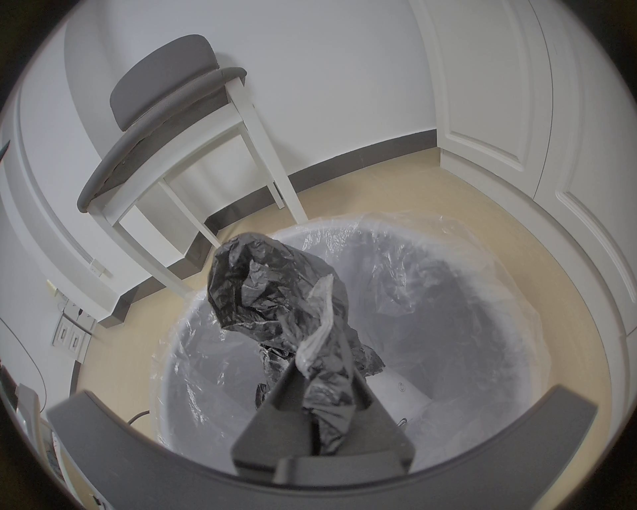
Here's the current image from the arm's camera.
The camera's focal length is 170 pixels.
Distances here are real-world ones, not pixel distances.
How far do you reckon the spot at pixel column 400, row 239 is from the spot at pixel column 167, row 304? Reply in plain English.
About 883 millimeters apart.
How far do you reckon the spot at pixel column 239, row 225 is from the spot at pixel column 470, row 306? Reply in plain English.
About 862 millimeters apart.
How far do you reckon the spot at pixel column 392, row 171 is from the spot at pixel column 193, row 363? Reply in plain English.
About 799 millimeters apart.
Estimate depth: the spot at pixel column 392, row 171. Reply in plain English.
Estimated at 636 millimeters.
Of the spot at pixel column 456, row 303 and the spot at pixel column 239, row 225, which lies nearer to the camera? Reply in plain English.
The spot at pixel column 456, row 303, by the look of it.
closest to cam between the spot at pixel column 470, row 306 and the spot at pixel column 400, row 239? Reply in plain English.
The spot at pixel column 470, row 306, I think.
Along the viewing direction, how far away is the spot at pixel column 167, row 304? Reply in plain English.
Roughly 579 millimeters.
